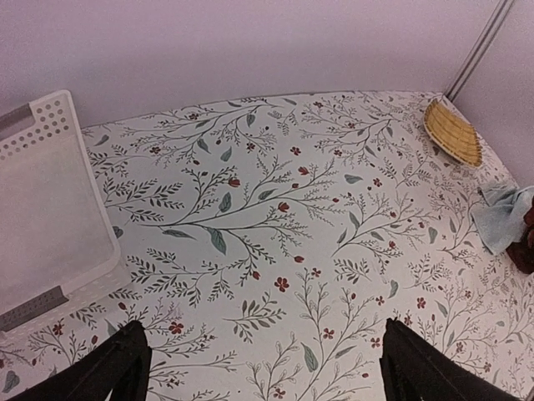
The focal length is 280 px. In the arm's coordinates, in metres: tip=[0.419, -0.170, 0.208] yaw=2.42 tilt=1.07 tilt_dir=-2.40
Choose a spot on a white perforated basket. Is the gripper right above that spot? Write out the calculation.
White perforated basket: at (62, 263)
Where the gripper would land: (228, 360)
Gap right in the picture ≈ -0.205 m
Gap up in the picture ≈ 0.080 m
Picture right, in the arm's axes = (cos(yaw), sin(yaw)) = (cos(2.42), sin(2.42)) = (-0.751, 0.661)
Picture up, in the arm's axes = (-sin(yaw), cos(yaw)) = (-0.661, -0.751)
Move = gap right × picture right + gap up × picture up = -0.205 × (-0.751, 0.661) + 0.080 × (-0.661, -0.751) = (0.101, -0.196) m
New position = tip + move = (0.419, -0.170) + (0.101, -0.196) = (0.520, -0.366) m
Length of the move = √(0.101² + (-0.196)²) = 0.220 m
Lined up (within 0.02 m)? 0.220 ≥ 0.02, so no
